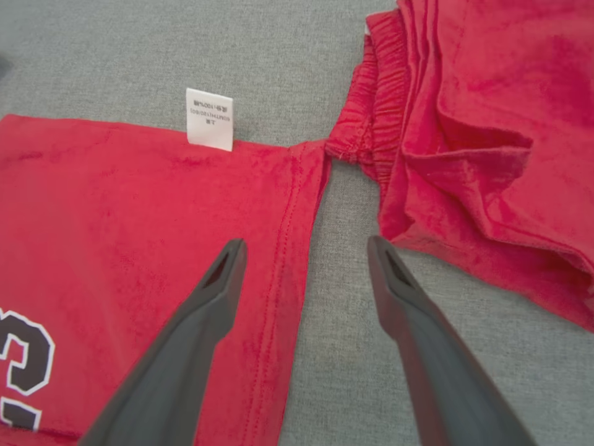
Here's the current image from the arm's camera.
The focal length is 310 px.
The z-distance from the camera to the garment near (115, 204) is 7.0 inches.
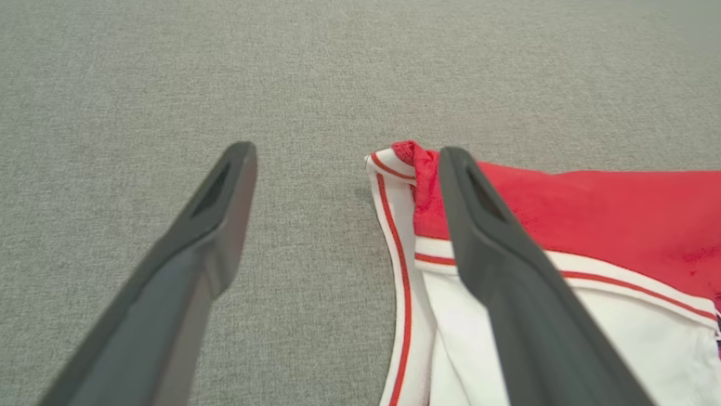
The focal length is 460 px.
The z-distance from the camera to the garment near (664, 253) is 11.0 inches.
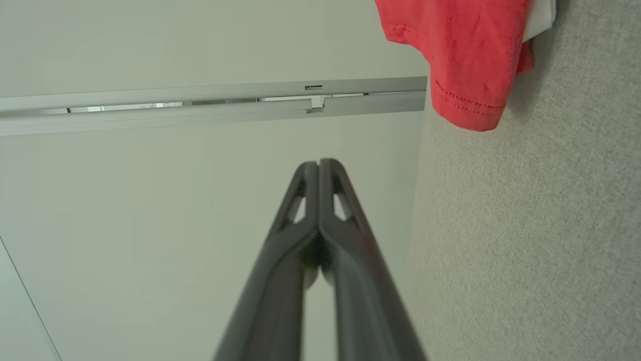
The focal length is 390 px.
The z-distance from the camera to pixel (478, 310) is 10.4 inches.
